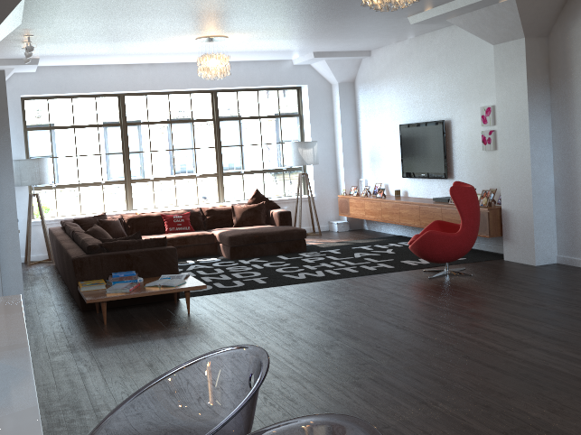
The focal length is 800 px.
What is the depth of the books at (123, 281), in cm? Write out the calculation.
Edges: (107, 281), (143, 279)
Real size ≈ 35.6 cm
Size in the image = √((143 - 107)² + (281 - 279)²) = 36 px
Distance from the camera = focal length × real size / size in the image = 800 × 35.6 / 36 = 791.1 cm
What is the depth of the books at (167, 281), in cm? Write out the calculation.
Edges: (146, 284), (185, 281)
Real size ≈ 38.1 cm
Size in the image = √((185 - 146)² + (284 - 281)²) = 39 px
Distance from the camera = focal length × real size / size in the image = 800 × 38.1 / 39 = 781.5 cm
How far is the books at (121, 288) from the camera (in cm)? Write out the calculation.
Edges: (106, 288), (137, 287)
Real size ≈ 29.3 cm
Size in the image = √((137 - 106)² + (288 - 287)²) = 31 px
Distance from the camera = focal length × real size / size in the image = 800 × 29.3 / 31 = 756.1 cm
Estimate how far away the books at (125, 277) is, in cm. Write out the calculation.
Edges: (107, 279), (138, 278)
Real size ≈ 30.7 cm
Size in the image = √((138 - 107)² + (279 - 278)²) = 31 px
Distance from the camera = focal length × real size / size in the image = 800 × 30.7 / 31 = 792.3 cm
